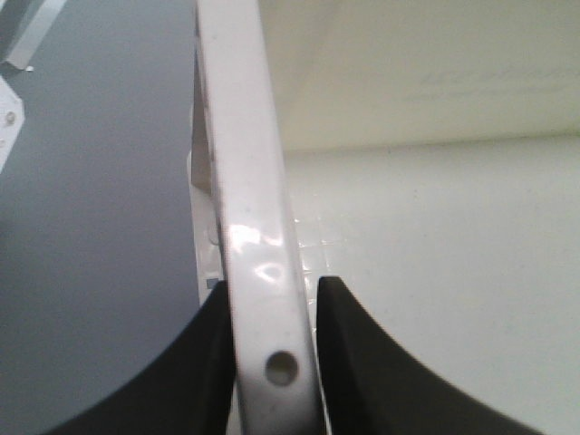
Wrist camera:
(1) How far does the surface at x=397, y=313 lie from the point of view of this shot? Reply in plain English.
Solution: 0.303m from the camera.
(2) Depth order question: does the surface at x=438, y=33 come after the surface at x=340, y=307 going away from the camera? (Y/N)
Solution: Y
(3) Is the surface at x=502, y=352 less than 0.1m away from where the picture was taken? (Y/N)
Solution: N
